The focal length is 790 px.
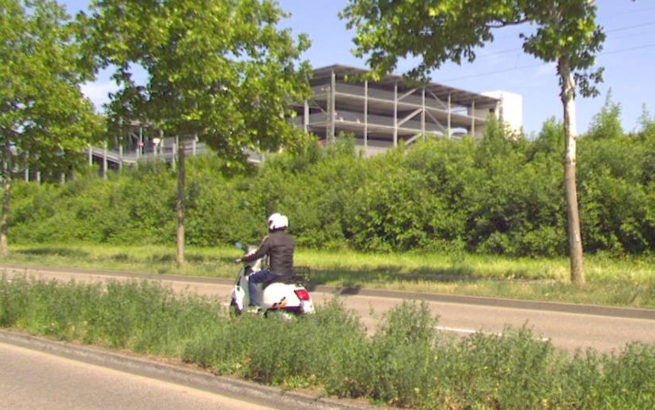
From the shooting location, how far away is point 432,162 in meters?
39.4

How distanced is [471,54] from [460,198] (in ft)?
52.4

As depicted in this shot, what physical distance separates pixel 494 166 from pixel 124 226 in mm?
30678

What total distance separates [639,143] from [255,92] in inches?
699

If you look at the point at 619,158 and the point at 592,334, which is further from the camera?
the point at 619,158

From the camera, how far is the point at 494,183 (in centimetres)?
3328

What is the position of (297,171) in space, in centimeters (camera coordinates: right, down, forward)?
(-171, -197, 4798)

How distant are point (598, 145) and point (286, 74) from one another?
1468 cm

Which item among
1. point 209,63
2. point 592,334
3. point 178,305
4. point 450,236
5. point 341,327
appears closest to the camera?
point 341,327

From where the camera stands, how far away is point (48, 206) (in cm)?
6532

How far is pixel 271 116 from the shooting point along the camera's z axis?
2649 cm

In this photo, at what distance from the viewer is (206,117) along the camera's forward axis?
25.0 m

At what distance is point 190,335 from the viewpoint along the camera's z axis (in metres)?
8.57

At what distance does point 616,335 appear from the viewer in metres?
10.4

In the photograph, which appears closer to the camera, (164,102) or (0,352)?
(0,352)

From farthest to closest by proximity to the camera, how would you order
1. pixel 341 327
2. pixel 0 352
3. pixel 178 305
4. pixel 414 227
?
pixel 414 227 > pixel 0 352 > pixel 178 305 > pixel 341 327

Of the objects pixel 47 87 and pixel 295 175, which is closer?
pixel 47 87

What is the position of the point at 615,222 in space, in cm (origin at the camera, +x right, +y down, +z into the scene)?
(984, 59, 2594)

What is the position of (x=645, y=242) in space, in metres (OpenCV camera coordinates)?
(10.41, 1.20, 24.78)

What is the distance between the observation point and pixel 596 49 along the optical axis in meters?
18.1

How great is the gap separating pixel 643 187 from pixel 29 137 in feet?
87.0

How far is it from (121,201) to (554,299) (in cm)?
5097

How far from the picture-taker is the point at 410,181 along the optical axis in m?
34.8
